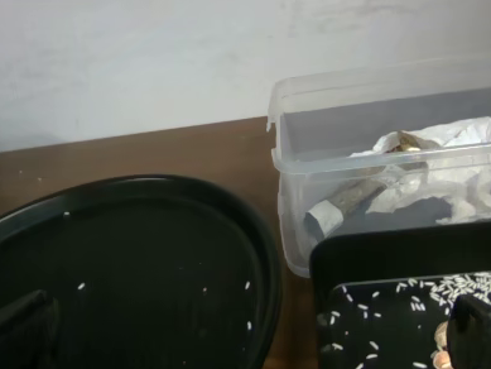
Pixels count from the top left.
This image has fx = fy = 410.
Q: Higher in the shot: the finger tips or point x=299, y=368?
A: the finger tips
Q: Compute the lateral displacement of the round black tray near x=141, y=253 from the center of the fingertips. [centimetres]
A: 10 cm left
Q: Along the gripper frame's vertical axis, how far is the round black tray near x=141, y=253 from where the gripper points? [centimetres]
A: 17 cm down
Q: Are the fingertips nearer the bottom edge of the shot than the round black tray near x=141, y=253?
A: yes
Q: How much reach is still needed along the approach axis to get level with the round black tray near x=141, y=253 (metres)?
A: 0.24 m
